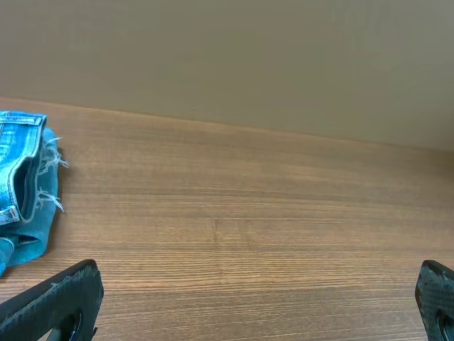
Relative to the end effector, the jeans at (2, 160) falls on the left.
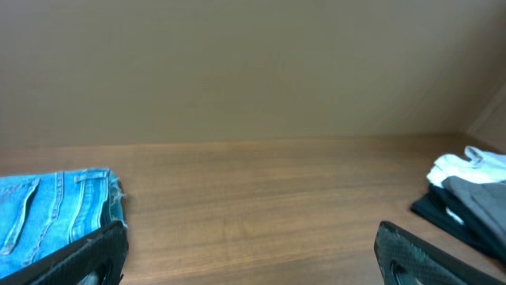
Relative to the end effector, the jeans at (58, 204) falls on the left.
